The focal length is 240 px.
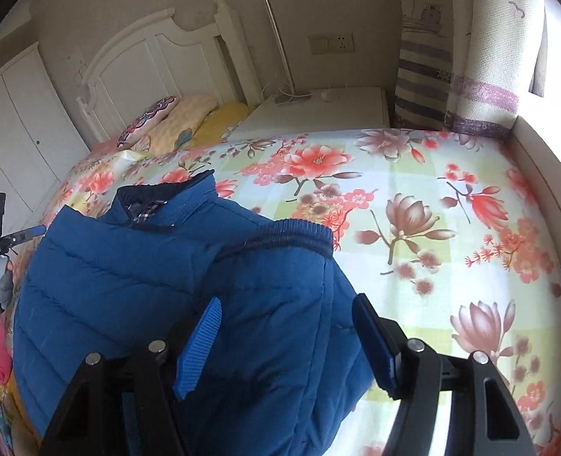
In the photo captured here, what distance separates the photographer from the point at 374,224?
19.7cm

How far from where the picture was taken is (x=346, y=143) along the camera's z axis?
0.938ft

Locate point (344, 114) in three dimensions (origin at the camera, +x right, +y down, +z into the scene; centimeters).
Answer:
(19.5, -34.9, 66.0)

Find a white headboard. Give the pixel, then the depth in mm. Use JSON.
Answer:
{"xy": [163, 48], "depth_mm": 830}

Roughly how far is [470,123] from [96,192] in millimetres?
726

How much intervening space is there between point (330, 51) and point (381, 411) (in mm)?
1015

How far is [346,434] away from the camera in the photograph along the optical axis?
10.0cm

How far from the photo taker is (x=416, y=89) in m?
0.487

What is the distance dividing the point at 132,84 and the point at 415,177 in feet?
5.009

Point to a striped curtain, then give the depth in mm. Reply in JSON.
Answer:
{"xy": [423, 80], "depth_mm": 454}

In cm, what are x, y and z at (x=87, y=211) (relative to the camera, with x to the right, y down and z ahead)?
(-44.0, -4.3, 41.5)

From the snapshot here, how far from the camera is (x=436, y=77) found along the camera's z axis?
1.360ft

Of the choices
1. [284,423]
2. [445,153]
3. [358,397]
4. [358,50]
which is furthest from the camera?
[358,50]

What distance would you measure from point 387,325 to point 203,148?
405 mm

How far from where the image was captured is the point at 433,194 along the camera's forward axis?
0.648 feet

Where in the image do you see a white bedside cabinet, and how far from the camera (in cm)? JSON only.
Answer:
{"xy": [319, 107], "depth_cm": 73.7}

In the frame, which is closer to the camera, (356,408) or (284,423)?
(284,423)

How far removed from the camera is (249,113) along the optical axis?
90.9cm

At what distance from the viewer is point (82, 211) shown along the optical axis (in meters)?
0.417

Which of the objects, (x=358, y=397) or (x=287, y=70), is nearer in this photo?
(x=358, y=397)
